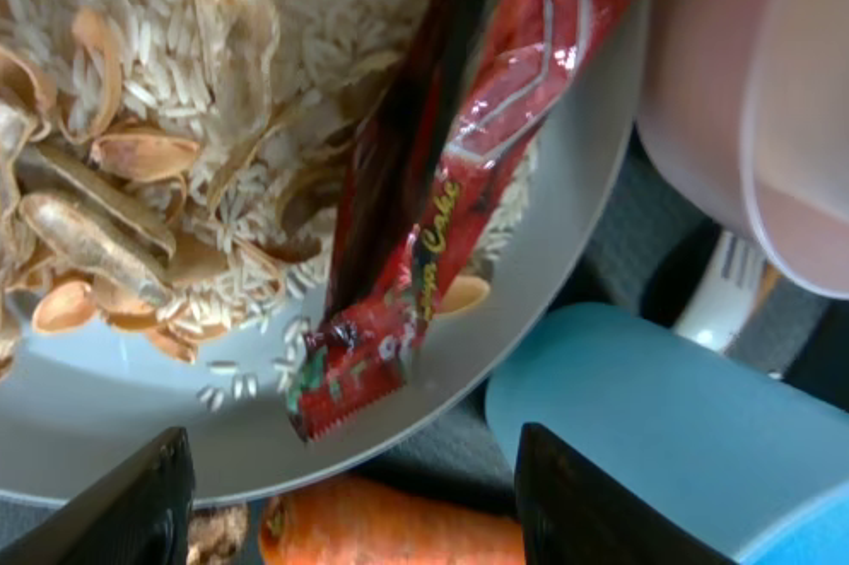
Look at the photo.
Input: For a straight-on approach to the orange carrot located at (347, 521), what lateral and vertical repositioning does the gripper need first (m)? No need to be exact.
Output: 0.00 meters to the left, 0.05 meters down
Input: What's the spacing between the jaw tips and the small light-blue cup located at (772, 477) (m)? No need to be exact.
Output: 0.07 meters
Input: Is the plate located at (21, 439) leftwards compared to the claw?
Output: Yes
